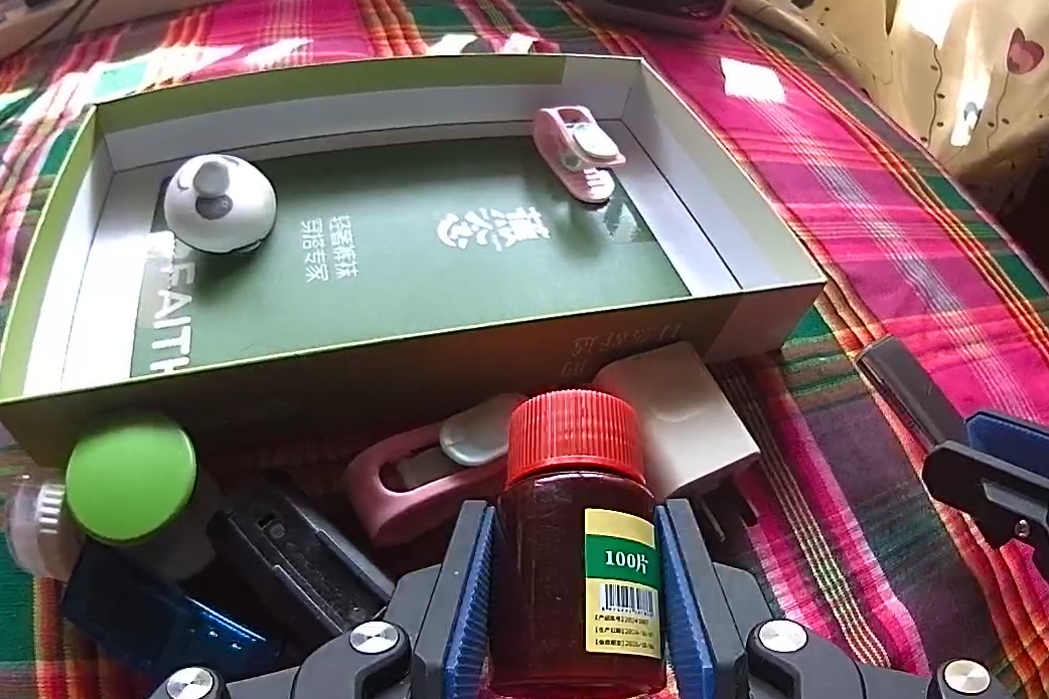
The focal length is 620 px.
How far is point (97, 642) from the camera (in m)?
0.097
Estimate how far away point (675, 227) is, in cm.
24.1
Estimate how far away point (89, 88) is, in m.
0.240
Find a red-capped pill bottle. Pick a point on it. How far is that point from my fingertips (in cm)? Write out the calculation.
Where the fingertips would meet: pixel (569, 520), depth ≈ 13.1 cm
Red-capped pill bottle: pixel (574, 607), depth ≈ 9.4 cm
Forward = object depth - fingertip depth = 9.4 - 13.1 = -3.7 cm
Right of the fingertips ≈ 0.1 cm
Down from the fingertips ≈ 0.5 cm
Distance = √(forward² + right² + down²) = √((-3.7)² + 0.1² + 0.5²) = 3.7 cm
